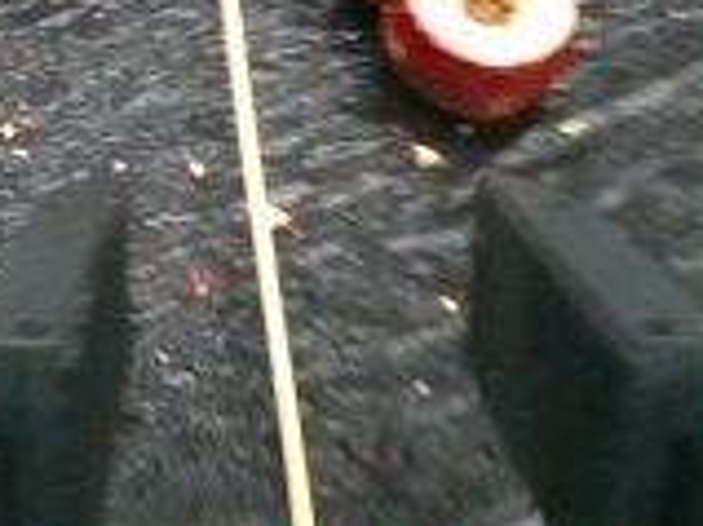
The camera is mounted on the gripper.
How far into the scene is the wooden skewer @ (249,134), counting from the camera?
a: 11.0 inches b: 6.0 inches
b: 6.0 inches
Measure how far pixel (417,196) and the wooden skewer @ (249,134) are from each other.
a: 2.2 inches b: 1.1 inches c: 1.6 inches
b: 1.1 inches
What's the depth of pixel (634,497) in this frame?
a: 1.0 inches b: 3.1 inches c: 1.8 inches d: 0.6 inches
b: 3.1 inches
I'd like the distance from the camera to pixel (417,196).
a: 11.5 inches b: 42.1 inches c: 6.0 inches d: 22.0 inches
c: 6.0 inches
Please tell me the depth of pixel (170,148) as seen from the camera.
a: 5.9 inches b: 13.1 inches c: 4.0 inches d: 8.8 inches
a: 5.9 inches
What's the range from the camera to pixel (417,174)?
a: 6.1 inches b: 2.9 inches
a: 6.1 inches
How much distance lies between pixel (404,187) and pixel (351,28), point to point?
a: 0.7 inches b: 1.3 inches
b: 1.3 inches
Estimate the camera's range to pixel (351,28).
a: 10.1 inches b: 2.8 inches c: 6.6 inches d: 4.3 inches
c: 6.6 inches
